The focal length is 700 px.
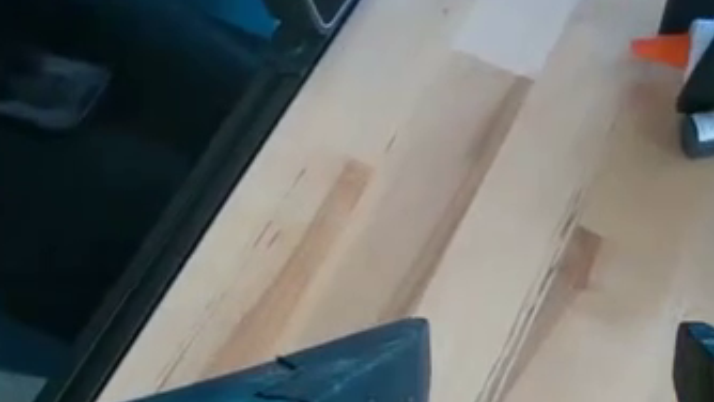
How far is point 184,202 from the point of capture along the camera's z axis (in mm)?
315

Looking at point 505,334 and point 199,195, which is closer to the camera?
point 505,334

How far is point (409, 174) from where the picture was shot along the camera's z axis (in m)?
0.299

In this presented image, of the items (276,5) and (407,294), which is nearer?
(407,294)

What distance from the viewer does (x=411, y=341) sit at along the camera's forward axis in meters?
0.096

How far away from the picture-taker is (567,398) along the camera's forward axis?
249 millimetres

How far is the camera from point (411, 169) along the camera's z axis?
0.982ft

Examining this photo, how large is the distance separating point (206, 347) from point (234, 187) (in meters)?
0.070

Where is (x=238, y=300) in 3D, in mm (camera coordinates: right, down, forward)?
(-46, 40, 291)

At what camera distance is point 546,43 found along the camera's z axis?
1.022 ft

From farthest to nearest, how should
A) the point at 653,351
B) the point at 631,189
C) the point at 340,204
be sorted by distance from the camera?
the point at 340,204 → the point at 631,189 → the point at 653,351

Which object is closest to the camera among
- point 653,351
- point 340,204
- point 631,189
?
point 653,351

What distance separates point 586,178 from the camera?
0.282 meters

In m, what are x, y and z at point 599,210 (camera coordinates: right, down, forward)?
(0.100, 0.004, 0.276)

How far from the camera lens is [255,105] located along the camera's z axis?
1.069 ft

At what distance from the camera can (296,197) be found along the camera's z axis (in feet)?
1.000

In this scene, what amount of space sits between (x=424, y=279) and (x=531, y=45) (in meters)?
0.121

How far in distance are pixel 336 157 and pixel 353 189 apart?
0.017 m

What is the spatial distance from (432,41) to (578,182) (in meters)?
0.096

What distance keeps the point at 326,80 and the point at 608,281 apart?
15.5 centimetres

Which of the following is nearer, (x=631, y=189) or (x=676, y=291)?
(x=676, y=291)

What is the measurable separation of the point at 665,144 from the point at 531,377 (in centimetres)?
11.7

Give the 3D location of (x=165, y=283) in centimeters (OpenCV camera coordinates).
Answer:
(-7.6, 3.4, 30.1)
